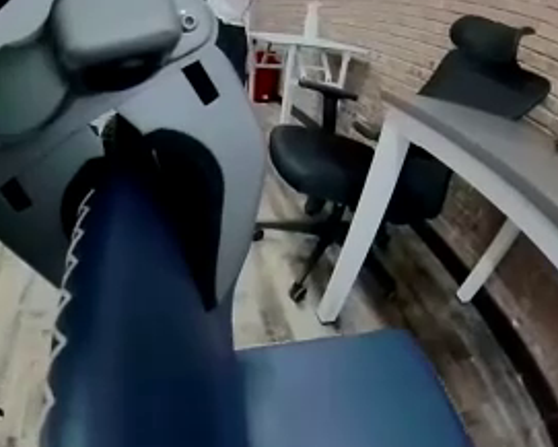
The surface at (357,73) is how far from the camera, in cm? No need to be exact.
about 212 centimetres
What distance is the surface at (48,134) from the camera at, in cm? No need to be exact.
about 7 centimetres
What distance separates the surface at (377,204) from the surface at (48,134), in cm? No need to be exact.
about 82 centimetres
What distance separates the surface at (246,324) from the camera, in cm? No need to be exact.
about 101 centimetres
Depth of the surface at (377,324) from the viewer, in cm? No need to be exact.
about 112 centimetres
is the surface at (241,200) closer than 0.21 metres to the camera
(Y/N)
Y
